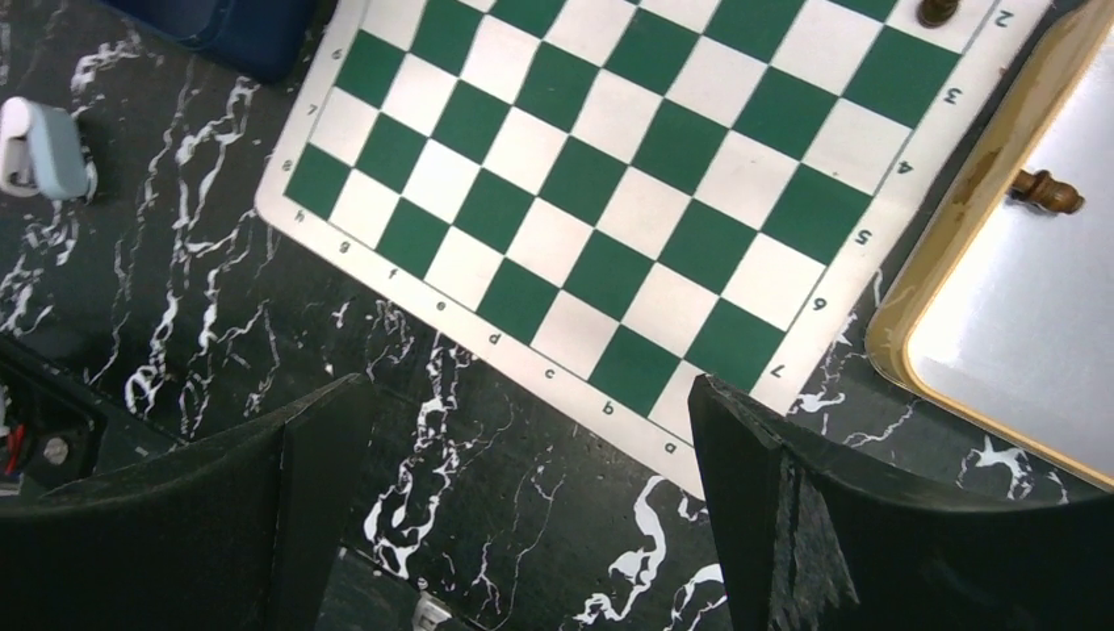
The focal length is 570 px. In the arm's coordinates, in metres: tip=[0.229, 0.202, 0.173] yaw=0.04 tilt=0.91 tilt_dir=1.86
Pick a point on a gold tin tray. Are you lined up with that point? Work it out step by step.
Gold tin tray: at (992, 325)
Spot straight below the gripper: (628, 354)
Error right in the image ≈ 0.166 m
Error up in the image ≈ 0.015 m
Image right, in the arm's axes = (cos(yaw), sin(yaw)) = (cos(0.04), sin(0.04)) = (0.999, 0.040)
Image up, in the arm's axes = (-sin(yaw), cos(yaw)) = (-0.040, 0.999)
Move = error right × image right + error up × image up = 0.166 × (0.999, 0.040) + 0.015 × (-0.040, 0.999) = (0.165, 0.022) m
Goal = tip + move = (0.229, 0.202) + (0.165, 0.022) = (0.394, 0.224) m
Length of the move = √(0.165² + 0.022²) = 0.166 m
Lined up (within 0.02 m)? 0.166 ≥ 0.02, so no
